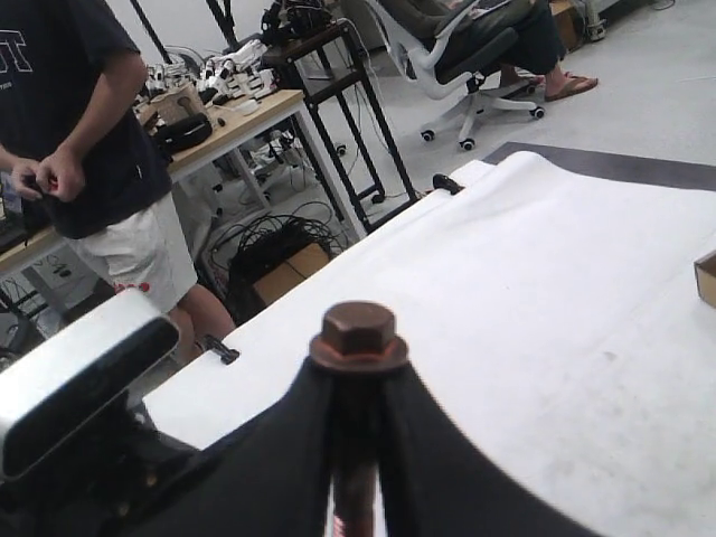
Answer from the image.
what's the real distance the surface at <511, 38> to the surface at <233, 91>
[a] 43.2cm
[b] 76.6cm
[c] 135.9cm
c
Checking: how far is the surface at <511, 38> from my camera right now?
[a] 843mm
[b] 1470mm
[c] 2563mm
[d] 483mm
c
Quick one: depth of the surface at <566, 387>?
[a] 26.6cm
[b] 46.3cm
b
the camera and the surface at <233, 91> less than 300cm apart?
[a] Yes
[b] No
a
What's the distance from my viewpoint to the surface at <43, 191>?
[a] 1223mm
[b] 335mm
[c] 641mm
a
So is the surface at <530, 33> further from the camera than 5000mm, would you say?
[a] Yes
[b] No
b
